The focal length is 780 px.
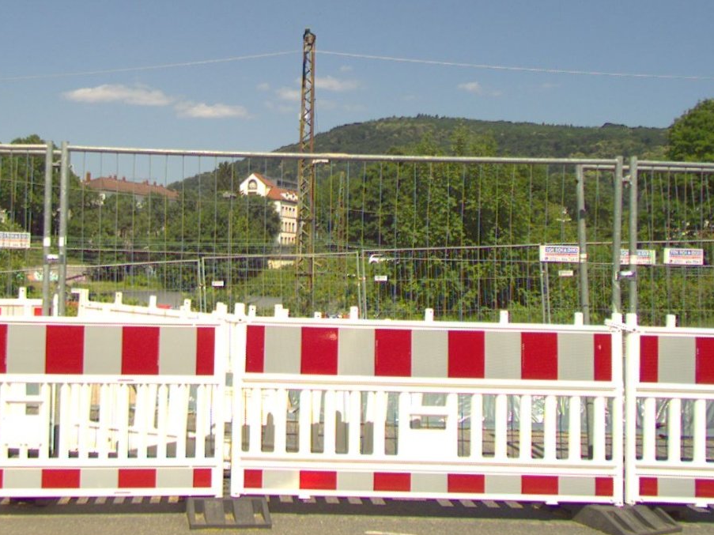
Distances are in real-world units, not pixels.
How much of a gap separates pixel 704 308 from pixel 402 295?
7.03 m

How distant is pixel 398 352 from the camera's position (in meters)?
15.6

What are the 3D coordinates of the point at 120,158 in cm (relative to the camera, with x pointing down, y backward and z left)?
(-63, -454, 141)

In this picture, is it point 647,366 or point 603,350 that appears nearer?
point 647,366

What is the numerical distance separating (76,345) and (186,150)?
17.6 m

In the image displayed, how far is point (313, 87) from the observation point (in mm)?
31445

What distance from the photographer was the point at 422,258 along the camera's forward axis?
22.2 m

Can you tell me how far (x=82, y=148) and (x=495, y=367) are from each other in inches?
451

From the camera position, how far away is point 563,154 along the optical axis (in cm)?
501

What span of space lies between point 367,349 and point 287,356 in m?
1.61

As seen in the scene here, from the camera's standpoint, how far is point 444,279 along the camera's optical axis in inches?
815

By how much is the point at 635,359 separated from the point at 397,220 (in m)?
9.20

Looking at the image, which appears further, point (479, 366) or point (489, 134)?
point (489, 134)

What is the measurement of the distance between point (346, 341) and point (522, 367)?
211 inches

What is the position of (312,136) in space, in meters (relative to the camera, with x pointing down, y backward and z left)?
(-5.04, -31.48, 1.77)

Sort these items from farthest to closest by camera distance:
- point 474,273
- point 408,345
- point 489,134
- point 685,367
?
point 489,134 → point 474,273 → point 408,345 → point 685,367

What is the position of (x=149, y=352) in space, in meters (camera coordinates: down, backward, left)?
(1.89, -17.55, 4.72)

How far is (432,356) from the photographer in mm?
15066

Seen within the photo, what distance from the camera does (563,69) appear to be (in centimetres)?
3080

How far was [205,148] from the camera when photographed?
4.58 m

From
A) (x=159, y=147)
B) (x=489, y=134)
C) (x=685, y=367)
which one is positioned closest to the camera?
(x=159, y=147)

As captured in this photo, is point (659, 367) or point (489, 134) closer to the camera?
point (659, 367)

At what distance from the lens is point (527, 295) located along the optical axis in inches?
870
